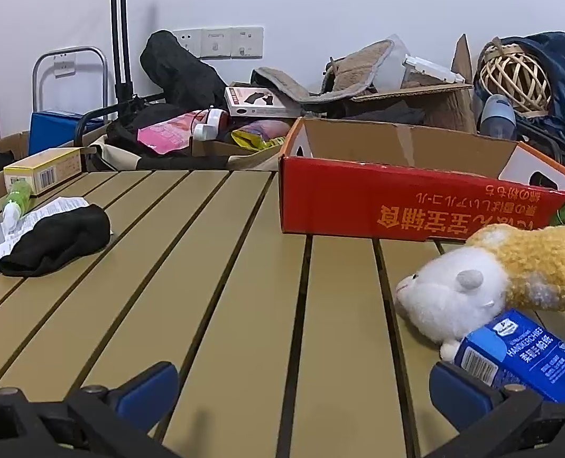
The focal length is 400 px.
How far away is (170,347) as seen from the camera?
223 millimetres

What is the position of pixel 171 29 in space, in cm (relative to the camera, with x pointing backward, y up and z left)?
(-100.5, 58.1, 32.3)

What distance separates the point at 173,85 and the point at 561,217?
90.5 cm

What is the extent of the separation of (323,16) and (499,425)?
108.2 cm

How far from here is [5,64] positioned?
105.4cm

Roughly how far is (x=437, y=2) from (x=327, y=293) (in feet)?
3.23

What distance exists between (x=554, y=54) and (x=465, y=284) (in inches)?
36.75

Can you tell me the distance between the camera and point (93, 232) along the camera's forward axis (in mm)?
328

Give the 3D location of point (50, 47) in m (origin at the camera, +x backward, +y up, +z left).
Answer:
(-1.030, 0.610, 0.758)

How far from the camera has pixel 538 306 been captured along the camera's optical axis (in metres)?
0.21

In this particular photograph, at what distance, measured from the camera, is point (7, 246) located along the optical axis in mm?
336

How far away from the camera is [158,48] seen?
0.94m

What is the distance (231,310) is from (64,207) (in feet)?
0.97

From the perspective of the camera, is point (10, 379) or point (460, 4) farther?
point (460, 4)

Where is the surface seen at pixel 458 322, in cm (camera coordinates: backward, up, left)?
(-19.8, -5.0, -9.7)

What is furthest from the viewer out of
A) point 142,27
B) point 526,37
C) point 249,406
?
point 142,27

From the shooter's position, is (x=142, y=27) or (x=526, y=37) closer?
(x=526, y=37)

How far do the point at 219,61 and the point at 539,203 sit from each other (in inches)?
37.17

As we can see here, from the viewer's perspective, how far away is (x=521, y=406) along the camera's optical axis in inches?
2.84

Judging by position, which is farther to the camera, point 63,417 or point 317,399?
point 317,399

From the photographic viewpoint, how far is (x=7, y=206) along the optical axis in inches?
15.13

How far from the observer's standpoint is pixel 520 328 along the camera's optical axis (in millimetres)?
193

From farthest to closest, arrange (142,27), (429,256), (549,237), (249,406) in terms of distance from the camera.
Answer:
1. (142,27)
2. (429,256)
3. (549,237)
4. (249,406)
